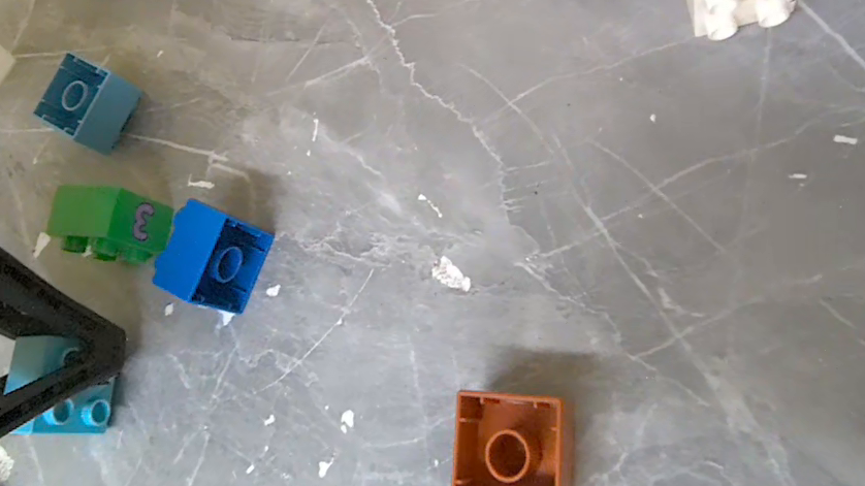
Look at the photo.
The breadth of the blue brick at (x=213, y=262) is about 0.04 m.
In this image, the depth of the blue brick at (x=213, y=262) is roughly 0.26 m.
